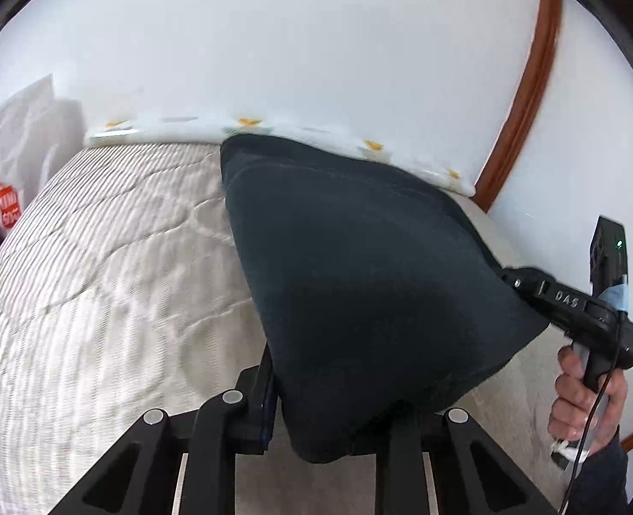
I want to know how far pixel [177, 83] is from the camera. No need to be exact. Roughly 33 cm.
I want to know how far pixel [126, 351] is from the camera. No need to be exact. Roughly 13 cm.
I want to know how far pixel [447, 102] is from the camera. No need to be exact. Roughly 48 cm.
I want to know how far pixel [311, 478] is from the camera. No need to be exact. Roughly 10 cm.
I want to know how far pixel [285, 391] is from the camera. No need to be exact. Roughly 9 cm.
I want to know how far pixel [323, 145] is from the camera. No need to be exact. Roughly 45 cm.
